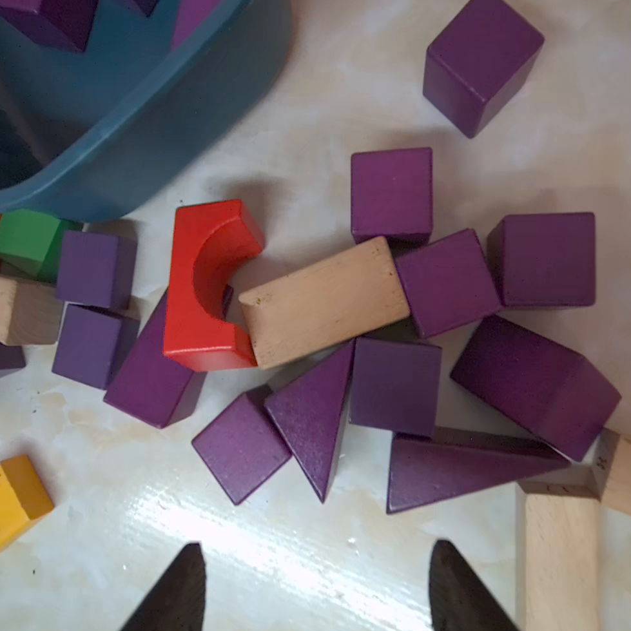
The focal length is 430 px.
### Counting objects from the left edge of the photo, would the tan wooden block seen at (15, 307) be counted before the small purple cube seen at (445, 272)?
Yes.

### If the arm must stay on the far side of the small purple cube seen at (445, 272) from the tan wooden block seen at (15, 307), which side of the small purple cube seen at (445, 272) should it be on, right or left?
Right.

